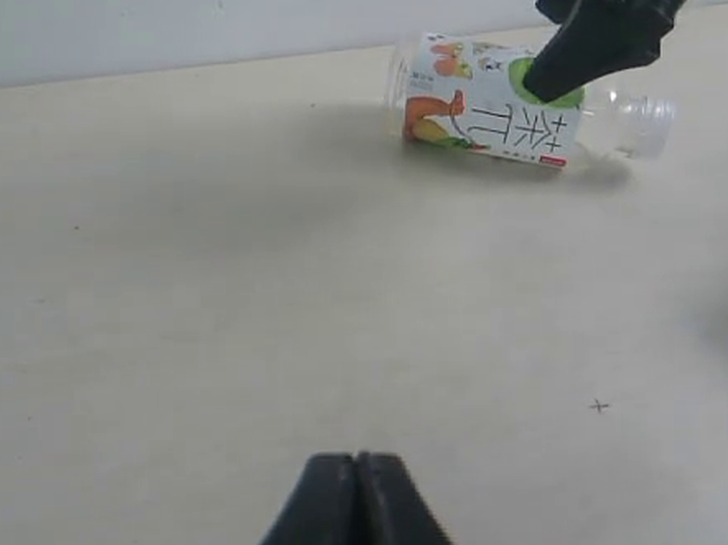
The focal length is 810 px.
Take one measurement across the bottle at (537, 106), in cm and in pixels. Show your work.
True size ≈ 20.3 cm
Edge pixels: (389, 78), (667, 132)
Size in pixels = sqrt((667 - 389)^2 + (132 - 78)^2) = 283 px
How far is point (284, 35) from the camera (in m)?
0.62
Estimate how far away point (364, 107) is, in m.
0.58
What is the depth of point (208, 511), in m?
0.33
